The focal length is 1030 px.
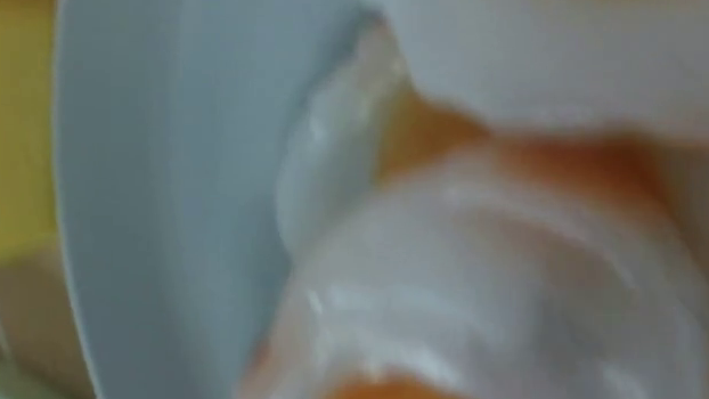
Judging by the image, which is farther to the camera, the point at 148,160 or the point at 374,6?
the point at 148,160

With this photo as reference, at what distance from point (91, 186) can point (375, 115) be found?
4.7 centimetres

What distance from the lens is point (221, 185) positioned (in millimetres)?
154

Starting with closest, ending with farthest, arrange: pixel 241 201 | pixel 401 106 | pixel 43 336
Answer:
pixel 401 106
pixel 241 201
pixel 43 336

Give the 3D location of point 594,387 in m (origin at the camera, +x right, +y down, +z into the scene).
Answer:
(0.025, 0.020, 0.112)

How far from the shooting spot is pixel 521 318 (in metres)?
0.112

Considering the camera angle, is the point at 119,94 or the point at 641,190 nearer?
the point at 641,190

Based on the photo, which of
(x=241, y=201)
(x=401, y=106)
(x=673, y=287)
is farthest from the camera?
(x=241, y=201)

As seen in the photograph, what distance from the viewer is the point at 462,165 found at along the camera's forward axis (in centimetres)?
12.1

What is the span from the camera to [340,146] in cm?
13.9

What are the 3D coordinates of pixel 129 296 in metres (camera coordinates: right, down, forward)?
(-0.035, 0.015, 0.157)

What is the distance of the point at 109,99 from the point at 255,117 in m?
0.022

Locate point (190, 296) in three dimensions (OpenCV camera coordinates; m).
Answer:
(-0.025, 0.015, 0.159)

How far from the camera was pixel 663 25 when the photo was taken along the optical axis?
0.112 m

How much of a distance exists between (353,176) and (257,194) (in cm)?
2.1

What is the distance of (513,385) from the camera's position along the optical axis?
0.112 meters

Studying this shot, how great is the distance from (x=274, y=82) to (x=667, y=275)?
0.201 ft

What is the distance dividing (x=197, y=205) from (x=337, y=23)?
36mm

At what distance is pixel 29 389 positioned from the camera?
7.18 inches

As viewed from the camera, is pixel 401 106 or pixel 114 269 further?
pixel 114 269

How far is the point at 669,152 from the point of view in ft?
0.377

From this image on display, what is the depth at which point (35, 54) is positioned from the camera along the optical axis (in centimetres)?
14.7
